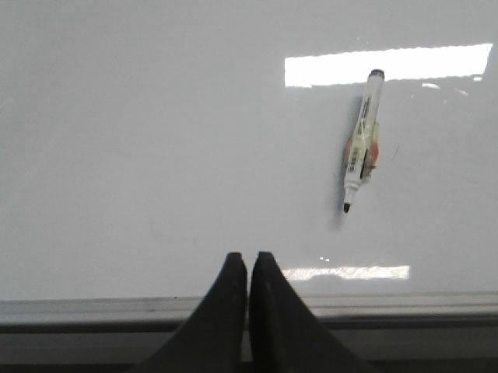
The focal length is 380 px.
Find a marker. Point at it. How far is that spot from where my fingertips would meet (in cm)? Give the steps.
Where the fingertips would meet: pixel (248, 279), depth ≈ 11.6 cm
Marker: pixel (362, 149), depth ≈ 33.7 cm
Forward = object depth − fingertip depth = 33.7 − 11.6 = 22.1 cm
Right of the fingertips ≈ 9.9 cm
Down from the fingertips ≈ -5.2 cm
Straight-line distance = √(forward² + right² + down²) = √(22.1² + 9.9² + (-5.2)²) = 24.8 cm
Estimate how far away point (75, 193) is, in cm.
35.1
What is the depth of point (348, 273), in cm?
33.0
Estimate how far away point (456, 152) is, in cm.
36.4
